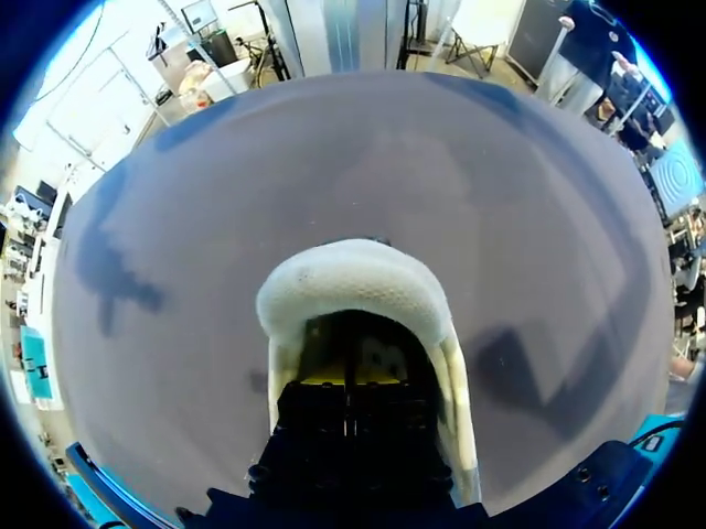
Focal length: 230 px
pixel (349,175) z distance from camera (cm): 18.3
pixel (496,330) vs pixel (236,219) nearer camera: pixel (496,330)
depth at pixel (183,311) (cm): 16.5
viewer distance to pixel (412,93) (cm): 21.0
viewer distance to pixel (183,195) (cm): 19.5
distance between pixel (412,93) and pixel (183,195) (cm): 28.4
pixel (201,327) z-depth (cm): 16.1
